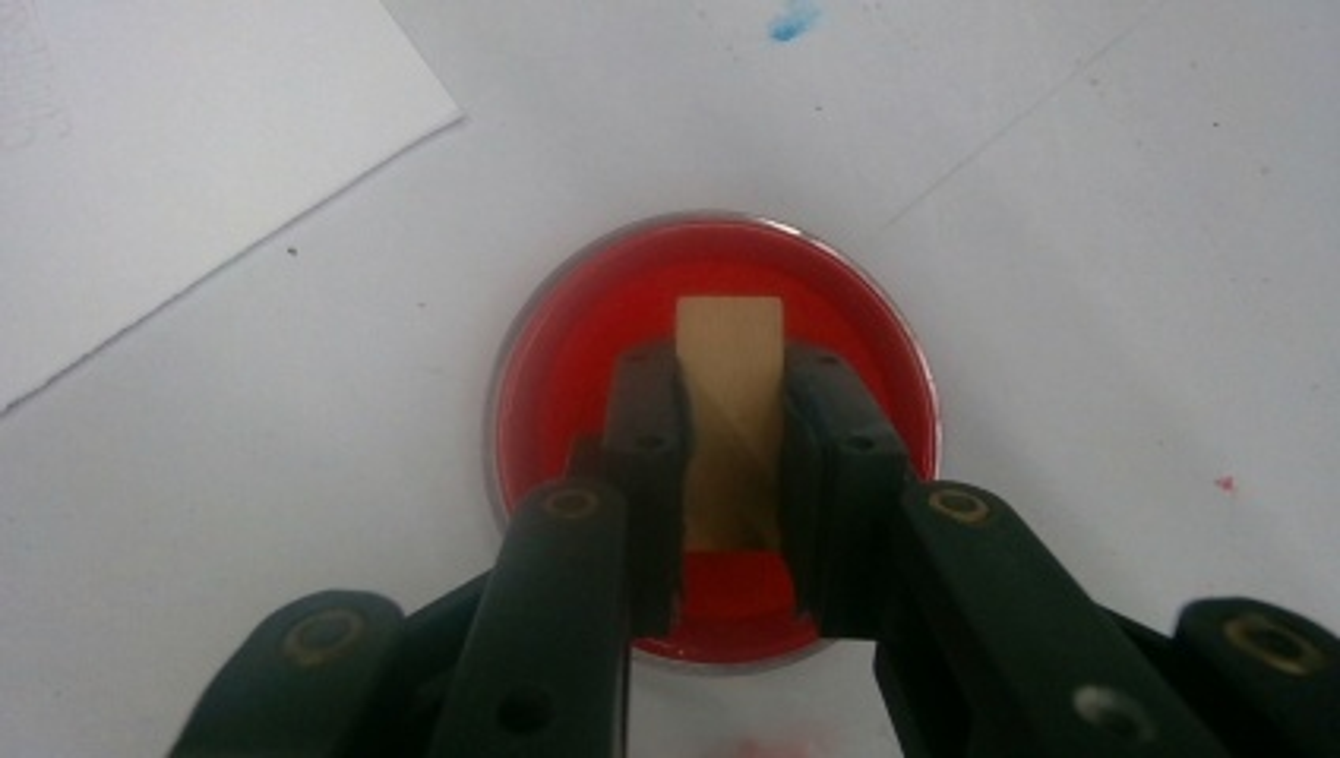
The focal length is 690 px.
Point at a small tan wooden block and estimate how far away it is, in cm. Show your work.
Position in the image: (728, 326)
Endpoints: (730, 298), (730, 547)
Size in the image = 547 - 298 = 249 px
Physical size: about 3.4 cm
Distance = focal length * physical size / size in the image = 690 * 3.4 / 249 = 9.4 cm
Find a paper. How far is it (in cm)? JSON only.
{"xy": [197, 112], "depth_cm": 13.2}
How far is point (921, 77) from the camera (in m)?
0.145
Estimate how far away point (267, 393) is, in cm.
12.6
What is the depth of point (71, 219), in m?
0.127
